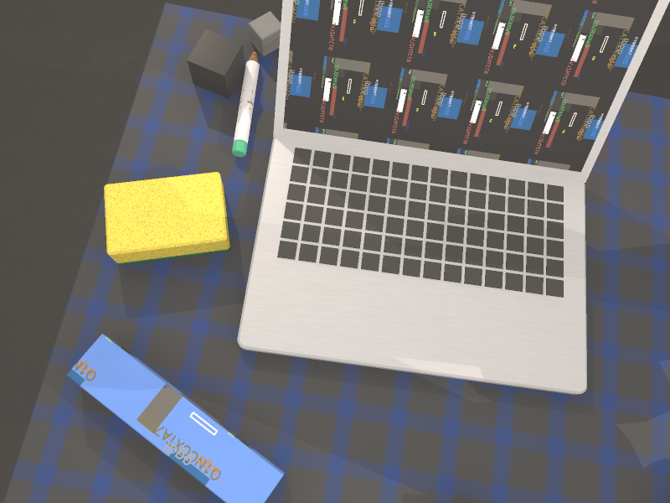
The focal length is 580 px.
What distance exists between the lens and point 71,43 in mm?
1610

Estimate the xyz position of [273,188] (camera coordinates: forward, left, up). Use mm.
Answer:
(538, 58, 59)

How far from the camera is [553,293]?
52.5 centimetres

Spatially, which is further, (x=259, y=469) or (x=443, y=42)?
(x=443, y=42)

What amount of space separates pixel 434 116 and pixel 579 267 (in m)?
0.195

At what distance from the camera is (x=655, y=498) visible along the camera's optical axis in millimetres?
490

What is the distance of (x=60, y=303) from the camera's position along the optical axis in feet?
4.560

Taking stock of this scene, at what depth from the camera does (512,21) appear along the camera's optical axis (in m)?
0.476

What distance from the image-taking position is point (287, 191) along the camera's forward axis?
1.767 ft

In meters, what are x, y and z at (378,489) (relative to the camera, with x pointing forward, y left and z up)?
(0.476, -0.036, -0.196)

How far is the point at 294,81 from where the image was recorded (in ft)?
1.706

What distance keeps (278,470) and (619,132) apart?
47.4 cm

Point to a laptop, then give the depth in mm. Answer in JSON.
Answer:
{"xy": [438, 184], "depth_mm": 552}

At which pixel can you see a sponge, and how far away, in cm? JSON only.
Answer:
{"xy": [166, 218], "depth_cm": 49.9}

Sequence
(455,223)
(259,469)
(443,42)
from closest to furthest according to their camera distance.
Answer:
(259,469)
(443,42)
(455,223)

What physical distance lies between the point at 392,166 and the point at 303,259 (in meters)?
0.127

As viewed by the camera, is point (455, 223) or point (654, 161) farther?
point (654, 161)

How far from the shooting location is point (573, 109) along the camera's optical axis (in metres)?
0.519

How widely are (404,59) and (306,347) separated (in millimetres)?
263

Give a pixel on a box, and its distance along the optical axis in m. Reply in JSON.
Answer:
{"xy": [175, 423], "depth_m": 0.449}

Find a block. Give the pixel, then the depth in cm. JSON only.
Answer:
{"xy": [217, 64], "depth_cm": 54.3}
